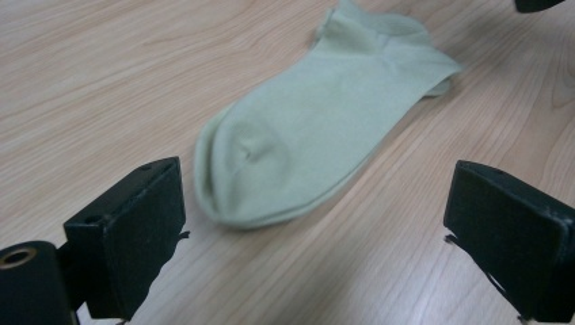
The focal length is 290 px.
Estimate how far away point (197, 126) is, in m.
0.165
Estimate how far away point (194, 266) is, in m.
0.127
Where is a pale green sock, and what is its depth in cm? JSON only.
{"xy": [288, 142], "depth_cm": 15.5}
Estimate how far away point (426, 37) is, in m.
0.207
